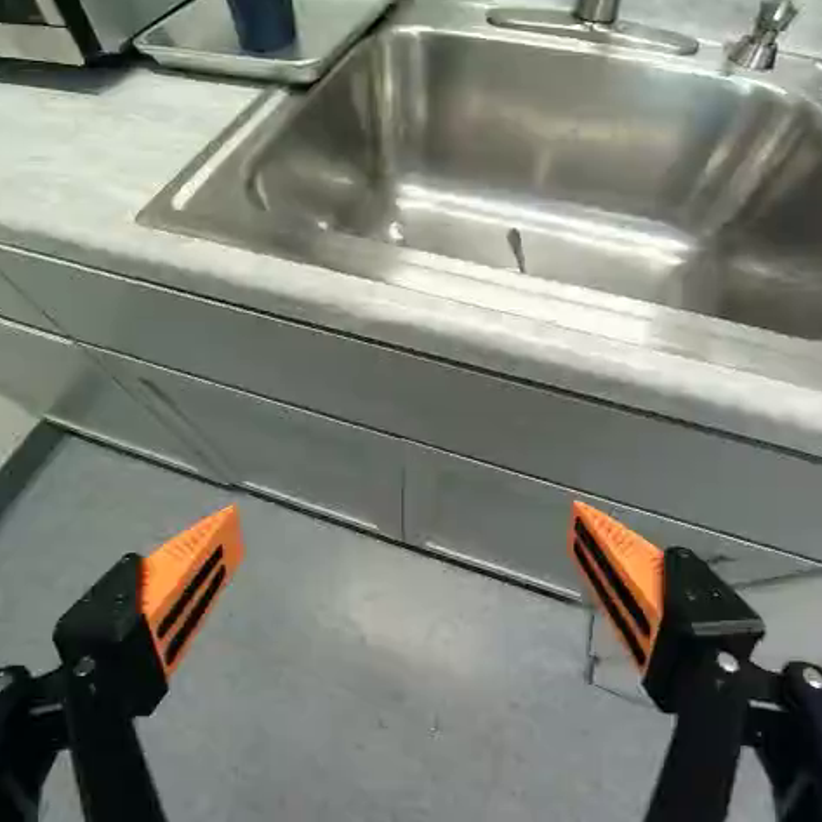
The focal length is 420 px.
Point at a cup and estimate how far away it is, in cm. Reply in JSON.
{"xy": [259, 21], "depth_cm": 45.4}
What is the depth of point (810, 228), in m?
0.406
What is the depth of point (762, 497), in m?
0.342
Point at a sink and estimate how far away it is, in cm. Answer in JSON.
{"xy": [577, 181], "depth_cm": 59.5}
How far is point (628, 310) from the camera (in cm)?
28.4
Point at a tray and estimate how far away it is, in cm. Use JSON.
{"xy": [190, 49], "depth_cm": 45.0}
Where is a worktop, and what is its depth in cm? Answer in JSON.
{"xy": [23, 153], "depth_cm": 39.5}
